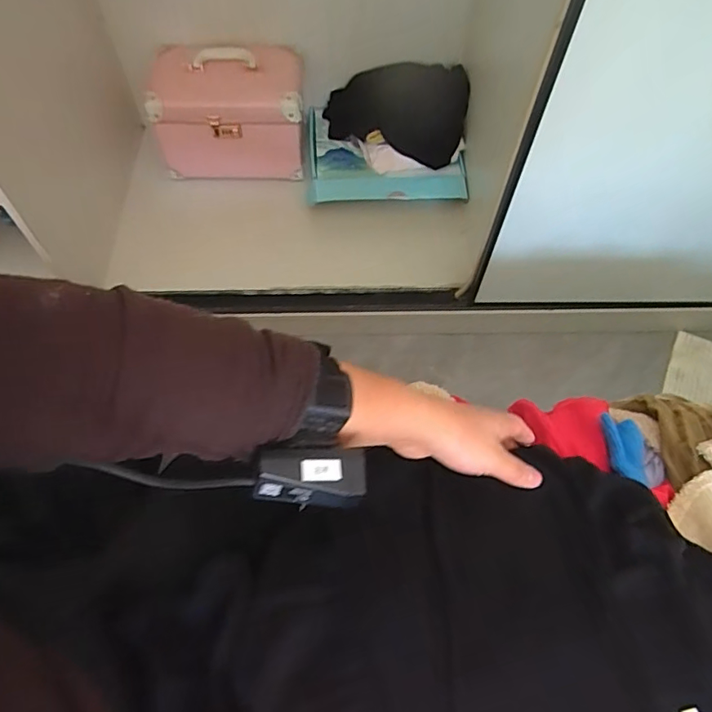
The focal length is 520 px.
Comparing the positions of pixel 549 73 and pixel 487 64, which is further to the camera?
pixel 487 64

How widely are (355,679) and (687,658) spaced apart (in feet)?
0.71

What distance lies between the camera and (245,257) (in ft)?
4.21

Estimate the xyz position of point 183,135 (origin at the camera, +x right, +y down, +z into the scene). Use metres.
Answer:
(-0.379, -0.483, 1.150)

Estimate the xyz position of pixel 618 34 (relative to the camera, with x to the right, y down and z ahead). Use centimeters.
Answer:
(31.4, -38.4, 62.7)

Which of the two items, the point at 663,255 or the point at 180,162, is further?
the point at 180,162

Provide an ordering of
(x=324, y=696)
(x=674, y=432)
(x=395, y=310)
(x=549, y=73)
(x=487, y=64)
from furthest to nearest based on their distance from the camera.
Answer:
1. (x=487, y=64)
2. (x=395, y=310)
3. (x=549, y=73)
4. (x=674, y=432)
5. (x=324, y=696)

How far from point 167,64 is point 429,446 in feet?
3.55

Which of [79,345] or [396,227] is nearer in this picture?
[79,345]

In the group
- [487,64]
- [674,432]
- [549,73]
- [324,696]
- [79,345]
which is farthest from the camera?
[487,64]

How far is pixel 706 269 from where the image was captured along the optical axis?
96.2cm

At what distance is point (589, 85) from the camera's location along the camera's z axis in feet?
2.24

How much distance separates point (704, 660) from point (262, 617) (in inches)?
11.45

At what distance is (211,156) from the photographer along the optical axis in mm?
1188

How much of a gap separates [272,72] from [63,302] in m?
1.02

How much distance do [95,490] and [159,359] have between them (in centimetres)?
24.0

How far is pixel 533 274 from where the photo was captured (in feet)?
3.27

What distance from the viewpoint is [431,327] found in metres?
1.14

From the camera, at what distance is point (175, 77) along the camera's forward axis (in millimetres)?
1083

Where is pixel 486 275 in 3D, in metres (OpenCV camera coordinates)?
(0.249, -0.154, 1.004)

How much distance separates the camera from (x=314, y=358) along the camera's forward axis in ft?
1.09

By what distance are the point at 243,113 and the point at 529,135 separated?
2.008 ft

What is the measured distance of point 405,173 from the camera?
119.7 centimetres
